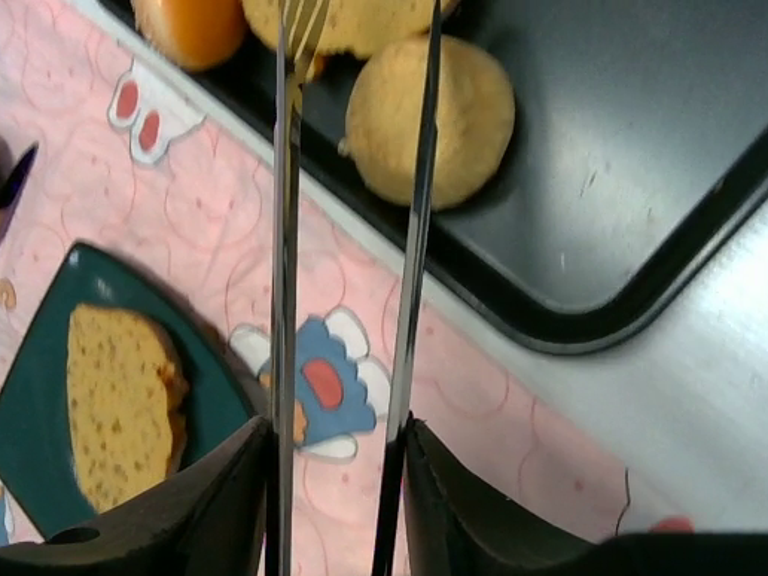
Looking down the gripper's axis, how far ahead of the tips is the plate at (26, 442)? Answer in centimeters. 11.1
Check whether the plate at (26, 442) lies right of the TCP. no
